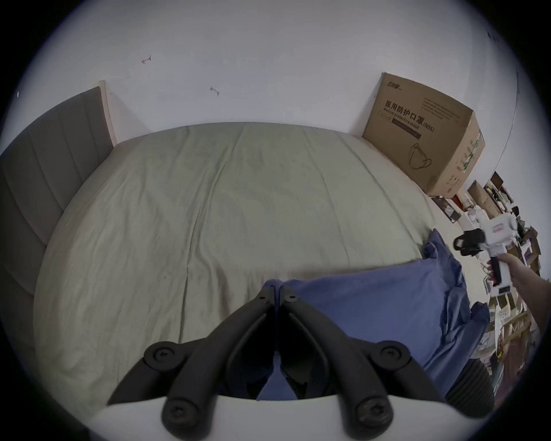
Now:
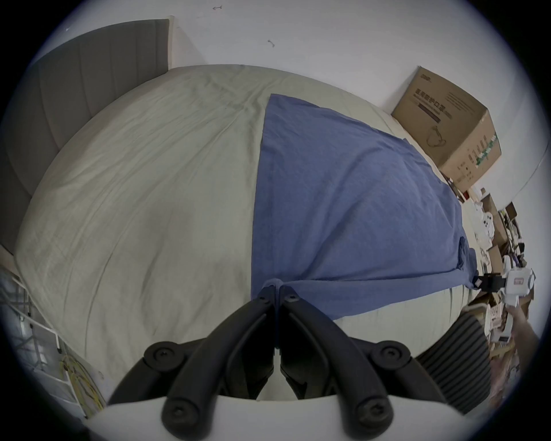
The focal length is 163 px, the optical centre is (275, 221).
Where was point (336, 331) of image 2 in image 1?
on the gripper
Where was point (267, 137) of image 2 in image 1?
hidden
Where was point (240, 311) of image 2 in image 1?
on the gripper
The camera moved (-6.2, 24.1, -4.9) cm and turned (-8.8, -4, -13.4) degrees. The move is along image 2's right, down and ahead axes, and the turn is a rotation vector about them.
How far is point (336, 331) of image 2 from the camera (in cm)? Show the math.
Match in image 1: it moves with the camera, so can't triangulate
Estimated depth ≈ 5.8 cm
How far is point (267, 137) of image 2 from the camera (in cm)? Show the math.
Match in image 1: hidden, so can't triangulate
Estimated depth ≈ 22.9 cm
